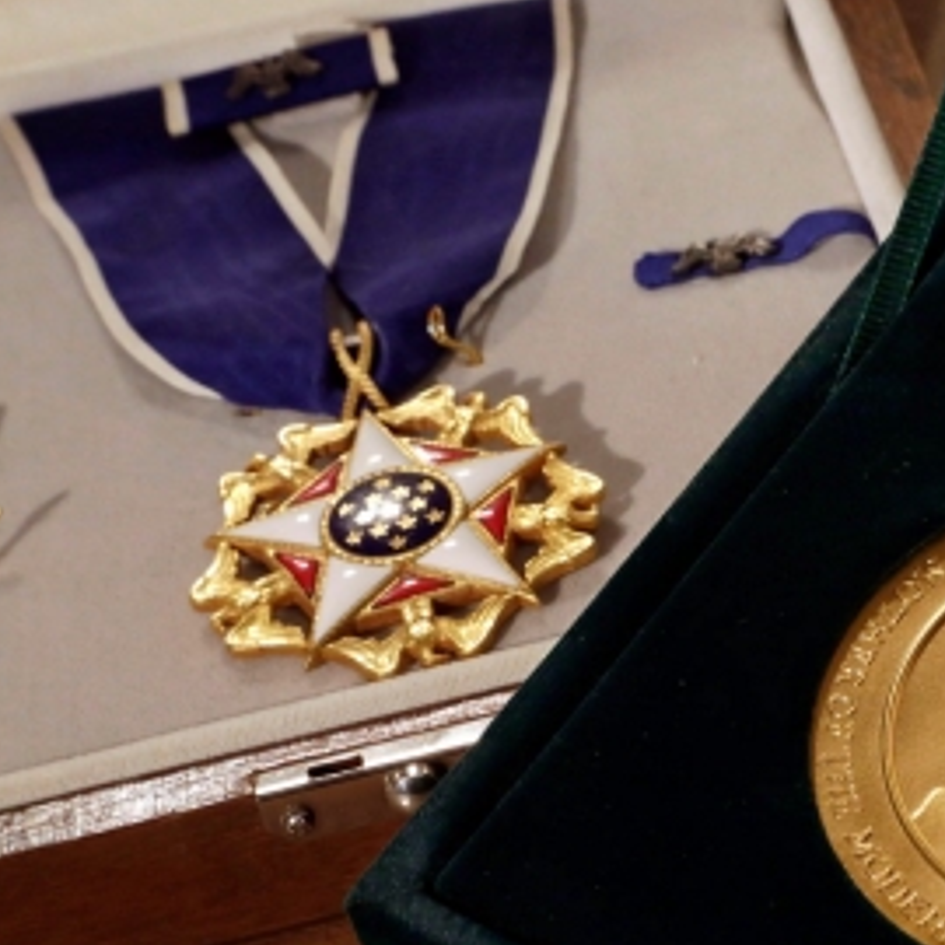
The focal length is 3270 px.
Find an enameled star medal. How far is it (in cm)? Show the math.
Location: (397, 533)
Opposite edges: (194, 589), (596, 477)
Span in pixels = √((596 - 194)² + (589 - 477)²) = 417 px
True span ≈ 6.0 cm
Distance = focal length × true span / span in pixels = 3270 × 6.0 / 417 = 47.1 cm
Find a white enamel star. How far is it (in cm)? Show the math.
Location: (379, 575)
Opposite edges: (222, 537), (544, 453)
Span in pixels = √((544 - 222)² + (537 - 453)²) = 333 px
True span ≈ 4.7 cm
Distance = focal length × true span / span in pixels = 3270 × 4.7 / 333 = 46.2 cm
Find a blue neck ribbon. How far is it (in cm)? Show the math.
Location: (250, 246)
Opposite edges: (89, 281), (551, 134)
Span in pixels = √((551 - 89)² + (281 - 134)²) = 485 px
True span ≈ 7.7 cm
Distance = focal length × true span / span in pixels = 3270 × 7.7 / 485 = 51.9 cm
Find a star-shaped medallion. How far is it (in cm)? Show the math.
Location: (393, 530)
Opposite edges: (215, 540), (540, 463)
Span in pixels = √((540 - 215)² + (540 - 463)²) = 334 px
True span ≈ 4.8 cm
Distance = focal length × true span / span in pixels = 3270 × 4.8 / 334 = 47.0 cm
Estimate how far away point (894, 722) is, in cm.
37.2
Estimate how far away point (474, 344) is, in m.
0.500
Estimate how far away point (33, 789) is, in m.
0.439
